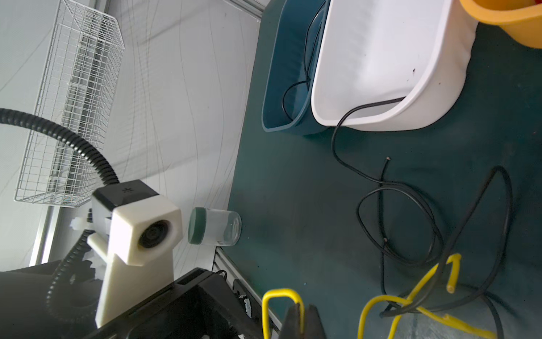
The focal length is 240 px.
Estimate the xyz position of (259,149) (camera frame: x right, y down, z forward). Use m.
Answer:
(-0.024, -0.047, 0.623)

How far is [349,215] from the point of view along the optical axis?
29.5cm

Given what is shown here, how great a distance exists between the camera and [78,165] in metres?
0.642

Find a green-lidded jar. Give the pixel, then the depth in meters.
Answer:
(213, 227), 0.597 meters

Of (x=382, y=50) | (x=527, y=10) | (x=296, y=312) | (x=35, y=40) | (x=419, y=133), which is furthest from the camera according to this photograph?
(x=35, y=40)

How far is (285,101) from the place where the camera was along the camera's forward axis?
0.465 m

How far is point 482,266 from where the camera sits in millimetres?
161

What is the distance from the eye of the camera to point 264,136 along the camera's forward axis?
60.2 cm

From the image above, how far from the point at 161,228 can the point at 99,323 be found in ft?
0.232

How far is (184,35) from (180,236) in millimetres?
737

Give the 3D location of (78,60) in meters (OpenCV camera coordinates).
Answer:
(-0.440, -0.235, 0.642)

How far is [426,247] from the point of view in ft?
0.658

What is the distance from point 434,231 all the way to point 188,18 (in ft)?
2.692

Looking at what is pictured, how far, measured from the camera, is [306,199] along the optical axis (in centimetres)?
38.9

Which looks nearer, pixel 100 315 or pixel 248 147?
pixel 100 315

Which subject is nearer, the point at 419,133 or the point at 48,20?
the point at 419,133

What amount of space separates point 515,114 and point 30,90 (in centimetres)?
85.9

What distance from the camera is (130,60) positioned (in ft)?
2.320
